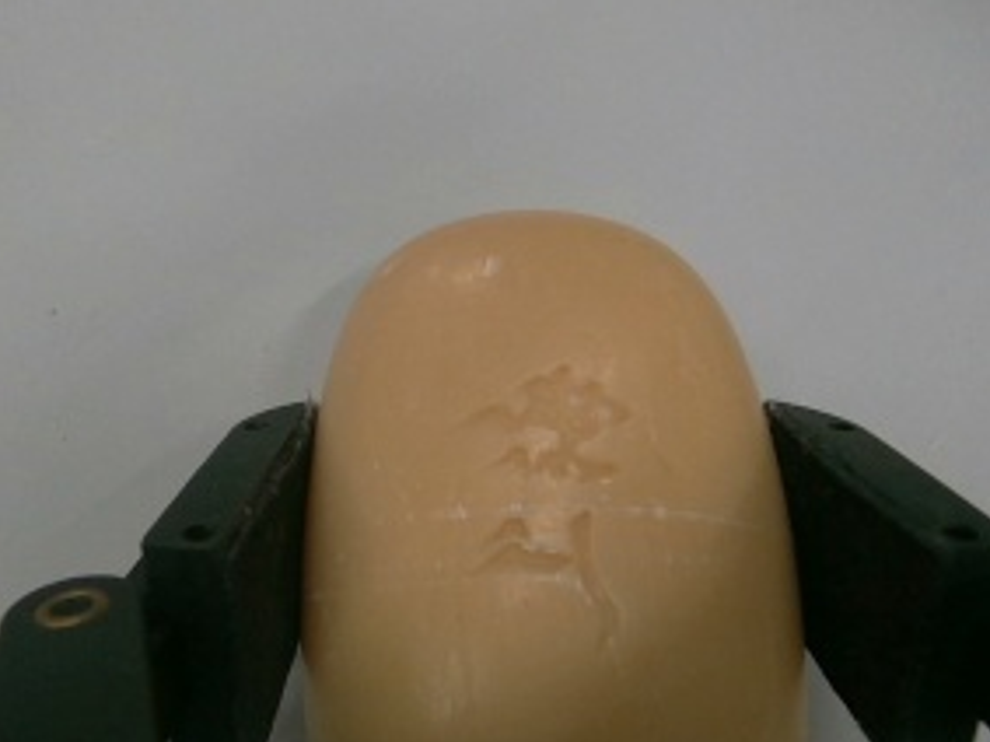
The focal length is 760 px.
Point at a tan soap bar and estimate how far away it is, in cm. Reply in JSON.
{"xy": [554, 642], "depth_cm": 6.8}
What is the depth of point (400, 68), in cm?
14.8
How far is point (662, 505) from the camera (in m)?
0.07
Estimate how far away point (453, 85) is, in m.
0.15
